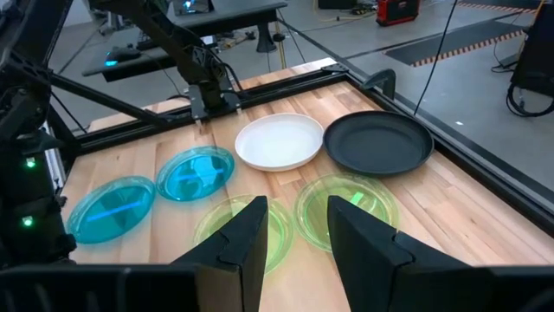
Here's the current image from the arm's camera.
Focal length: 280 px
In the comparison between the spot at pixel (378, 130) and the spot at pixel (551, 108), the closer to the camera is the spot at pixel (378, 130).
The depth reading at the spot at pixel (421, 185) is 45.3 cm.
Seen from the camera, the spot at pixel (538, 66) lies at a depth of 193.0 cm.
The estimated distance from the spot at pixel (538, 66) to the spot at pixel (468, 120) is 60.5 cm.
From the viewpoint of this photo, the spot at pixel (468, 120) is 194.4 cm away.
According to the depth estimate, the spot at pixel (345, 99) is 70.0 cm from the camera.
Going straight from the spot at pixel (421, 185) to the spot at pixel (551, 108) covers 215.5 cm.
